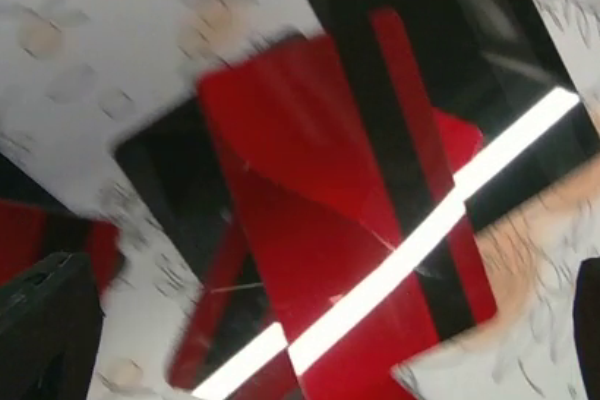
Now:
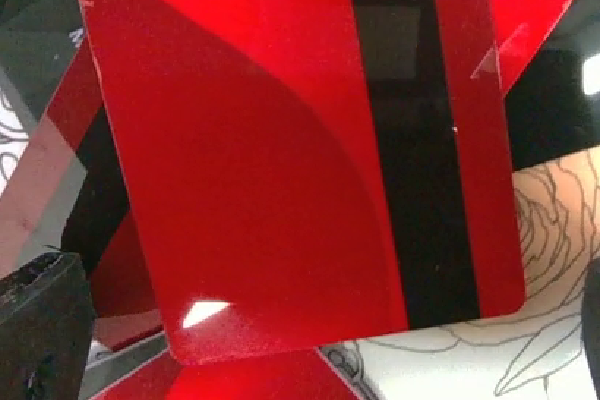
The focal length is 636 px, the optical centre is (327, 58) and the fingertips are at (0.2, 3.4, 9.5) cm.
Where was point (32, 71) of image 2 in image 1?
[200, 241]
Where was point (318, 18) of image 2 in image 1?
[363, 181]
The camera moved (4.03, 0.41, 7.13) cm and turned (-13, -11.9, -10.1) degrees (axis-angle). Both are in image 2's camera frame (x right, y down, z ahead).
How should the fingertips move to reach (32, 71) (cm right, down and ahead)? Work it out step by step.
Match in image 1: (200, 241)
Lens distortion: small
Without the rotation = (200, 241) rotated by (13, 11.9, 10.1) degrees = (320, 78)
Shift in x = 320 - 32 = 288 px
Pixels from centre = 320 - 327 = -7 px
Depth = (focal length · move right - pixels from centre · move ahead) / shift = (636 · 4.03 - (-7) · 7.13) / 288 = (2563.08 - (-49.91)) / 288 = 2612.99 / 288 = 9.1 cm
Right of the camera = (x - centre x) · depth / focal length = (32 - 327) · 9.1 / 636 = -4.2 cm
Down from the camera = (y - centre y) · depth / focal length = (71 - 58) · 9.1 / 636 = 0.2 cm
From the fingertips = (right, down, depth) - fingertips = (-4.2, 0.2, 9.1) - (0.2, 3.4, 9.5) = (-4.4, -3.2, -0.4) cm
Between the fingers? no
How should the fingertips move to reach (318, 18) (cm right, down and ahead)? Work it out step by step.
Match in image 1: (363, 181)
Lens distortion: small
Without the rotation = (363, 181) rotated by (13, 11.9, 10.1) degrees = (487, 53)
Shift in x = 487 - 318 = 169 px
Pixels from centre = 487 - 327 = 160 px
Depth = (focal length · move right - pixels from centre · move ahead) / shift = (636 · 4.03 - 160 · 7.13) / 169 = (2563.08 - 1140.8) / 169 = 1422.28 / 169 = 8.4 cm
Right of the camera = (x - centre x) · depth / focal length = (318 - 327) · 8.4 / 636 = -0.1 cm
Down from the camera = (y - centre y) · depth / focal length = (18 - 58) · 8.4 / 636 = -0.5 cm
From the fingertips = (right, down, depth) - fingertips = (-0.1, -0.5, 8.4) - (0.2, 3.4, 9.5) = (-0.3, -3.9, -1.1) cm
Between the fingers? no
